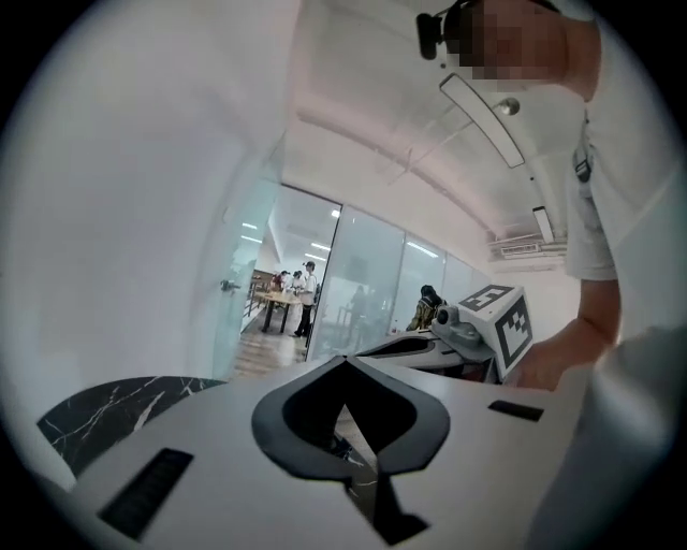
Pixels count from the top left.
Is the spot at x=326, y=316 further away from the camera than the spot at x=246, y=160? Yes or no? Yes.
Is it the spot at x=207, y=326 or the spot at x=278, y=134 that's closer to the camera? The spot at x=207, y=326.
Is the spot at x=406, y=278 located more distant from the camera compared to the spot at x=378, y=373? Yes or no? Yes.
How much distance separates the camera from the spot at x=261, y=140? About 91.8 cm.
